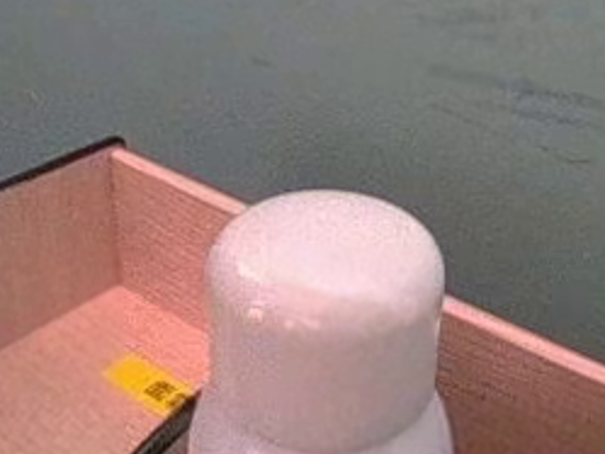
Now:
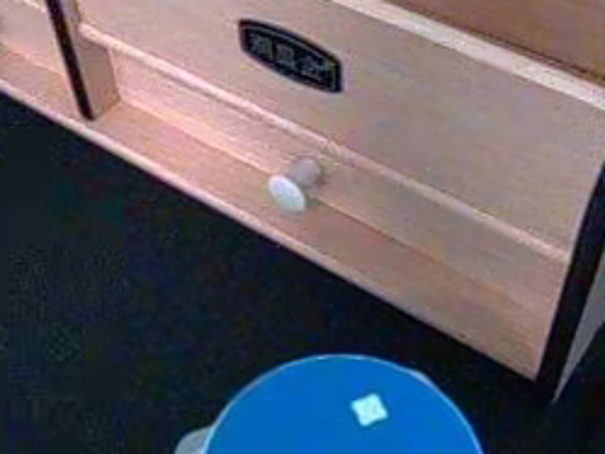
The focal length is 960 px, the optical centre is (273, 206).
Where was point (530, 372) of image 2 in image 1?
out of view
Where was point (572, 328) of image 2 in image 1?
out of view
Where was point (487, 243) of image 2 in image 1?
out of view
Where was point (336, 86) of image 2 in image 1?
out of view
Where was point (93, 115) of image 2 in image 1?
out of view
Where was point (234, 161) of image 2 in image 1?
out of view
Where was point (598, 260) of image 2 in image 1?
out of view
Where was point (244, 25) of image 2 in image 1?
out of view
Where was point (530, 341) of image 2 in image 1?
out of view
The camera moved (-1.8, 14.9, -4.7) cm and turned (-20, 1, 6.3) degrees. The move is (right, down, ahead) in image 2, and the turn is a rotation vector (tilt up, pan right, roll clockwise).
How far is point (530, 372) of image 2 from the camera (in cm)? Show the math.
Match in image 1: out of view, so can't triangulate
Depth by eye ≈ 24.2 cm
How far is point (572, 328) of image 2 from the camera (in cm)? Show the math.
Match in image 1: out of view, so can't triangulate
Depth by eye ≈ 21.1 cm
